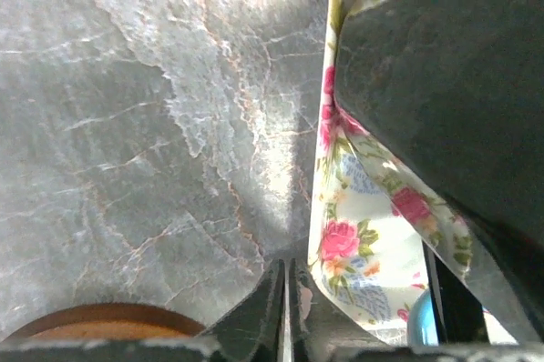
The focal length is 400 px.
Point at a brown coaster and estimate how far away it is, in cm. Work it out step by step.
Pixel: (107, 320)
Edges: (35, 321), (193, 321)
Apparent size = 193 - 35 = 158 px
True size: about 5.7 cm
Depth = focal length * true size / apparent size = 400 * 5.7 / 158 = 14.4 cm
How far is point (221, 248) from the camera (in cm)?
14.9
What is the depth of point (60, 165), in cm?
12.6
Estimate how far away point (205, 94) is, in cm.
12.6
